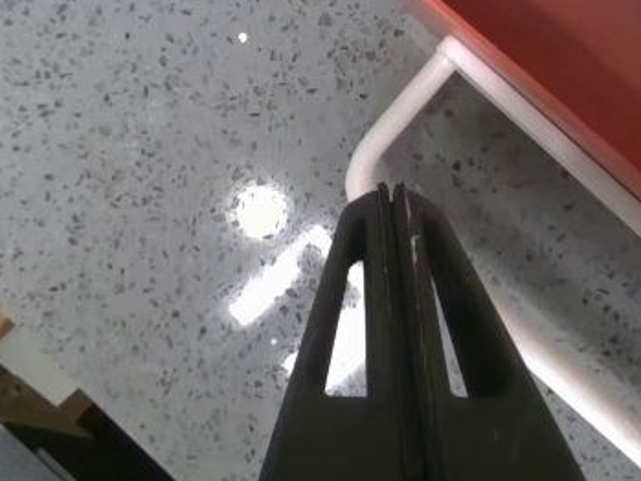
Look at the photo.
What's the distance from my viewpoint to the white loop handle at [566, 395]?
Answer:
Approx. 17.1 cm
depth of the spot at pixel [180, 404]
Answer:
Approx. 23.9 cm
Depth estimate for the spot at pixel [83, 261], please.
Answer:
Approx. 23.3 cm
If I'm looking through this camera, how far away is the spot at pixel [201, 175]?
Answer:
Approx. 21.7 cm
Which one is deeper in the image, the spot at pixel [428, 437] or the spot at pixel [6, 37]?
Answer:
The spot at pixel [6, 37]
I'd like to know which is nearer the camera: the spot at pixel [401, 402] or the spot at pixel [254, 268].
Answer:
The spot at pixel [401, 402]
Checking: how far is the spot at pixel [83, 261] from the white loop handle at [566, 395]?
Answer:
Approx. 17.8 cm
